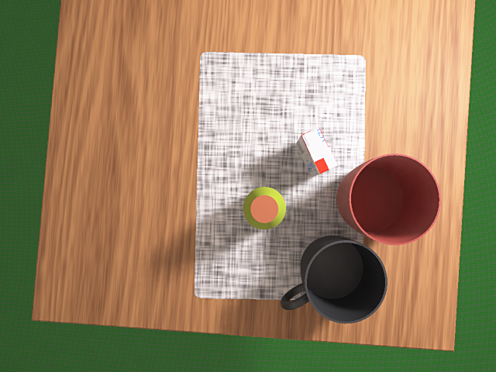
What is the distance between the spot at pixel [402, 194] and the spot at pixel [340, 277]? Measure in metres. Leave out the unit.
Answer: 0.139
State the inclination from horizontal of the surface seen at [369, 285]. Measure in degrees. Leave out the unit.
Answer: 88
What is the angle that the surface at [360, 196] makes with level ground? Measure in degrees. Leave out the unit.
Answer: 0
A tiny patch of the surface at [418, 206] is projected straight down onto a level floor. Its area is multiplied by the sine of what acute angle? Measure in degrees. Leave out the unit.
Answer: 3
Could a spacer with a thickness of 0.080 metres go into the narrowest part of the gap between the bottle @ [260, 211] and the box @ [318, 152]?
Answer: No.
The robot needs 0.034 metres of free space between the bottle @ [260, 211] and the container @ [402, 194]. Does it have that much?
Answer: Yes.
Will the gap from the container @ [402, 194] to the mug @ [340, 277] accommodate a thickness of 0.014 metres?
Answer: No.
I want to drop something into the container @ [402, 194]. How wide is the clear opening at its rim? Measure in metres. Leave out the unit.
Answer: 0.097
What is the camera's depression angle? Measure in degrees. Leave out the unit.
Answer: 87
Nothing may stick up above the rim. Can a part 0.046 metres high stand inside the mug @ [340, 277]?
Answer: Yes.
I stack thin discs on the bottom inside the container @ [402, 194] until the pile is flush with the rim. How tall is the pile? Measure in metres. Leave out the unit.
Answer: 0.102
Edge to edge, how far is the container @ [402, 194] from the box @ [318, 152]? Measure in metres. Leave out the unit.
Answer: 0.020
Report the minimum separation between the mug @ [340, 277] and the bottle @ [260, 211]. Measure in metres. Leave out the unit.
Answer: 0.051
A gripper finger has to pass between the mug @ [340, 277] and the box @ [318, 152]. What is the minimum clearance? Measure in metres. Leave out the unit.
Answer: 0.078
